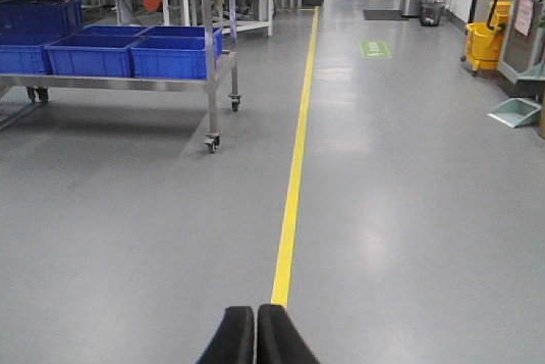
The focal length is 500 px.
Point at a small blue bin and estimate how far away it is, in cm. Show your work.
Position in the image: (76, 54)
Edge pixels: (49, 54), (128, 56)
Apparent size = √((128 − 49)² + (56 − 54)²) = 79 px
Actual size ≈ 45.2 cm
Distance from the camera = focal length × actual size ÷ apparent size = 500 × 45.2 ÷ 79 = 286.1 cm
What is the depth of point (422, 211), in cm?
224.0
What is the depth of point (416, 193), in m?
2.391
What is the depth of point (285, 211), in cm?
224.1
